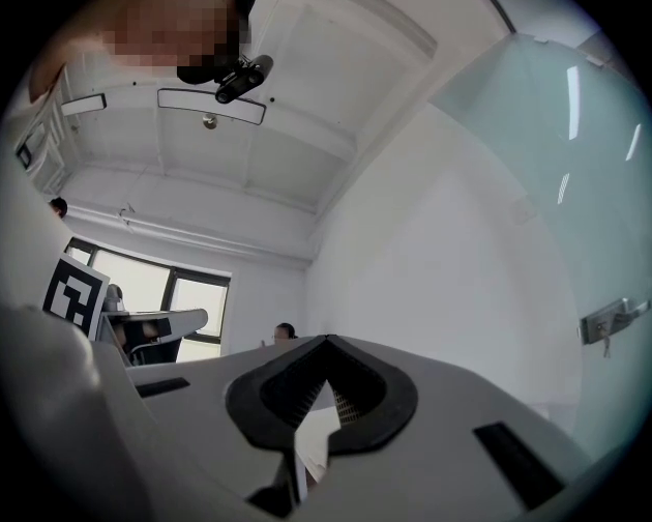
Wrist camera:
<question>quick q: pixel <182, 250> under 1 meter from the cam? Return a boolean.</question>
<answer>false</answer>
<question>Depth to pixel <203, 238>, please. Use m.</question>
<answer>1.58 meters</answer>
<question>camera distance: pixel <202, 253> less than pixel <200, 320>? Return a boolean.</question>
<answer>false</answer>
